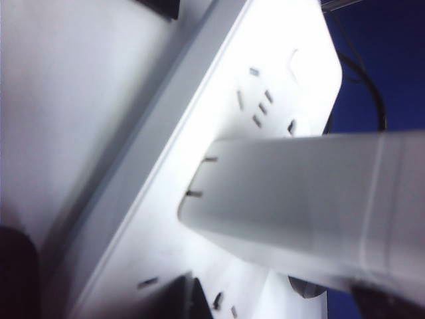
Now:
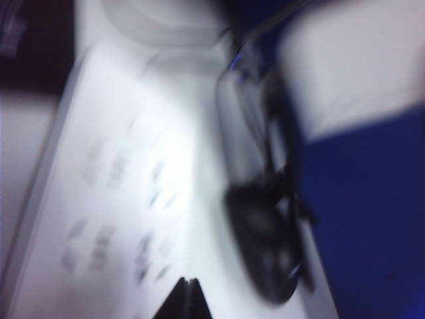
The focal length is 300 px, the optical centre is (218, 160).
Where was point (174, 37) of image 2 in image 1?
out of view
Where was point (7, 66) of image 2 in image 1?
out of view
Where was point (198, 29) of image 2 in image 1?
out of view
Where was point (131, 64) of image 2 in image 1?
out of view
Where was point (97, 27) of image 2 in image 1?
out of view
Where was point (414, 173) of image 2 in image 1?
out of view
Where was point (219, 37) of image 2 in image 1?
out of view
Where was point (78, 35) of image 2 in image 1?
out of view
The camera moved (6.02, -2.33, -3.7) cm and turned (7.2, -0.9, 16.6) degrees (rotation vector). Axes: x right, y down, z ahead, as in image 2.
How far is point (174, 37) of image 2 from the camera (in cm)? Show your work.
Match in image 1: out of view, so can't triangulate
Estimated depth ≈ 30.5 cm
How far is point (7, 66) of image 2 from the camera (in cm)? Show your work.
Match in image 1: out of view, so can't triangulate
Estimated depth ≈ 16.9 cm
